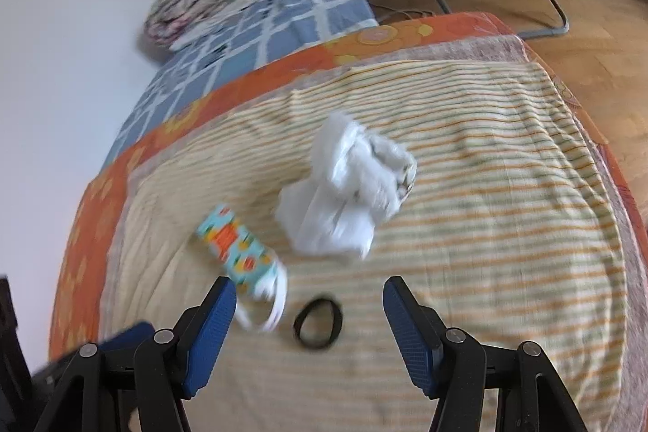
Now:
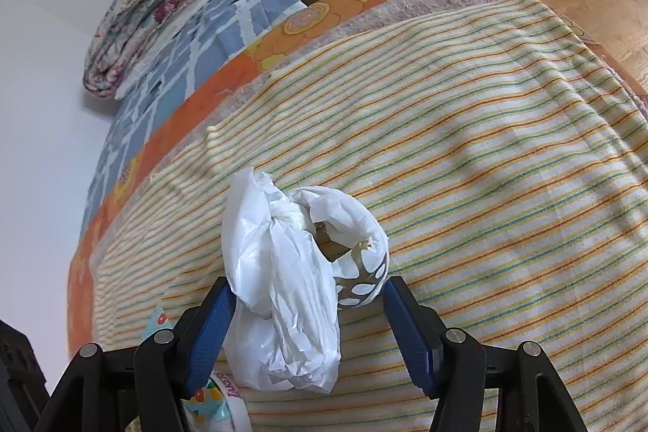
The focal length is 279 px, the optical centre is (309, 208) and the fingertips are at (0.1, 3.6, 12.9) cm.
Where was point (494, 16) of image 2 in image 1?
[507, 71]
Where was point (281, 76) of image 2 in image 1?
[358, 72]
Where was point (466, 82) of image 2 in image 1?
[475, 106]
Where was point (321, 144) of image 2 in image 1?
[378, 119]
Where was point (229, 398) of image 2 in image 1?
[278, 261]
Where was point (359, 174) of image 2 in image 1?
[400, 140]
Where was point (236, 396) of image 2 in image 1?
[284, 264]
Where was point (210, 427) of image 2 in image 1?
[255, 289]
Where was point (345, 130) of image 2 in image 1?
[395, 115]
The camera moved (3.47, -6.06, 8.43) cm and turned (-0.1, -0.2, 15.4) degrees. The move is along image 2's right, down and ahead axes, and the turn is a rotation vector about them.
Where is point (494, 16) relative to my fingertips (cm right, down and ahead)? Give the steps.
Match in image 1: (507, 71)
Lens distortion: significant, but it mostly cancels in the depth
Corrected for the turn = (507, 71) rotated by (0.1, 0.2, -15.4) degrees = (465, 22)
Parallax in x = 465 − 494 = -29 px
Pixels from centre = 465 − 309 = 156 px
Depth = (focal length × move right − pixels from centre × move ahead) / parallax = (279 × 3.47 − 156 × 8.43) / (-29) = (968.13 − 1315.08) / (-29) = -346.95 / (-29) = 12.0 cm
Right of the camera ≈ 12.2 cm
Down from the camera ≈ -12.7 cm
From the fingertips = (right, down, depth) − fingertips = (12.2, -12.7, 12.0) − (0.1, 3.6, 12.9) = (12.1, -16.3, -0.9) cm
Between the fingers? no
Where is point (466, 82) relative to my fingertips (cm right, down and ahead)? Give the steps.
Match in image 1: (475, 106)
Lens distortion: too large to triangulate
Depth ≈ 12.5 cm
Right of the camera ≈ 8.7 cm
Down from the camera ≈ -7.0 cm
From the fingertips = (right, down, depth) − fingertips = (8.7, -7.0, 12.5) − (0.1, 3.6, 12.9) = (8.6, -10.6, -0.4) cm
Between the fingers? no
